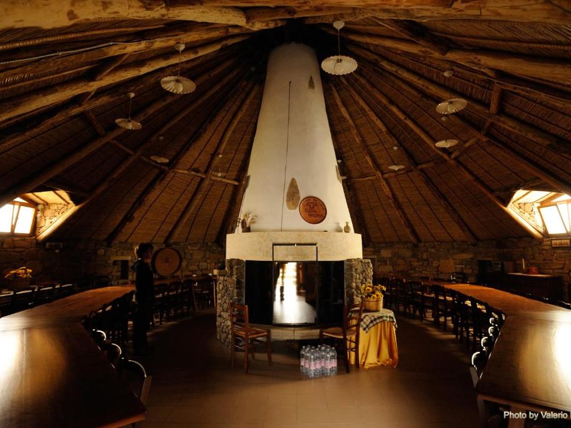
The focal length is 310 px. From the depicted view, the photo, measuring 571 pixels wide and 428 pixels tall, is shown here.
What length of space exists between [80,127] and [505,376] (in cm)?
710

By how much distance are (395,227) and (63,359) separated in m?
10.2

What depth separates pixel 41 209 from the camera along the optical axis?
8148 millimetres

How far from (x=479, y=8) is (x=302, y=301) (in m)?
4.67

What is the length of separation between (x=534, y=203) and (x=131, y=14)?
1000cm

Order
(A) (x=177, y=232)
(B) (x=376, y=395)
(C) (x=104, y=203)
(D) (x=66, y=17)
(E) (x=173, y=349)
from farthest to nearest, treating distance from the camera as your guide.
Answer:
(A) (x=177, y=232) > (C) (x=104, y=203) > (E) (x=173, y=349) > (B) (x=376, y=395) > (D) (x=66, y=17)

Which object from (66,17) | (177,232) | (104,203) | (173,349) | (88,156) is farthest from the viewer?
(177,232)

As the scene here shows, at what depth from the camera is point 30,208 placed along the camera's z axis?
799 centimetres

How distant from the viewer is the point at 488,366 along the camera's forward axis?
85.8 inches

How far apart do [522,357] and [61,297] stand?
21.1 ft

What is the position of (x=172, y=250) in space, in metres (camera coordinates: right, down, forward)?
(-3.80, 1.23, 10.68)

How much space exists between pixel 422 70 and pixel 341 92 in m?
2.20

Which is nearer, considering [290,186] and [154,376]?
[154,376]

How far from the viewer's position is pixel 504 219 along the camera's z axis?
8.61 meters

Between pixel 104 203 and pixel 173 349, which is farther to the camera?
pixel 104 203

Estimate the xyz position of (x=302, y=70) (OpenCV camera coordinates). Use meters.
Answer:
(0.39, -3.19, 6.98)

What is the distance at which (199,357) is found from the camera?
5.30 metres

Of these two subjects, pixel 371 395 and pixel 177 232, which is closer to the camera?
pixel 371 395

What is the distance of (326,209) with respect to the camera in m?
6.03

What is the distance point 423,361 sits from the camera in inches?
199

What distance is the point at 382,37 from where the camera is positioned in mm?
5106

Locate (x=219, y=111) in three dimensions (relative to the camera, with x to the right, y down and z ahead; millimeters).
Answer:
(-1608, -2519, 7763)

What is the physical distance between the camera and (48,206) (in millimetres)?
8177
